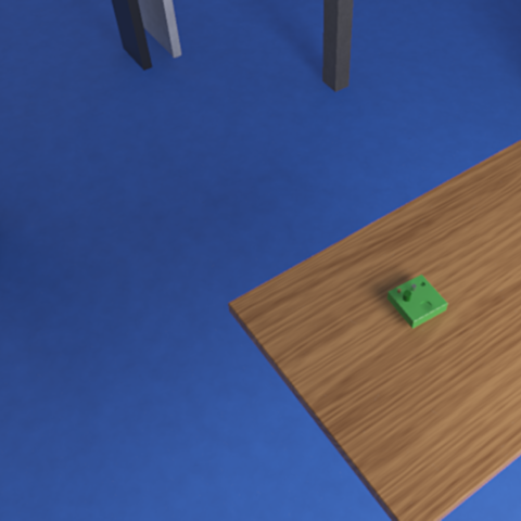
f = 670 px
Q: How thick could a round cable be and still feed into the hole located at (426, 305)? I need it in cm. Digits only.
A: 2.0
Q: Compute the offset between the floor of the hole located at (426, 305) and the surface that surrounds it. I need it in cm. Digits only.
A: 0.4
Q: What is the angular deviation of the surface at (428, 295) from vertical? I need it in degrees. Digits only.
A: 89
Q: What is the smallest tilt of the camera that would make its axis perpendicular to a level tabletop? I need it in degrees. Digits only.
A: 39
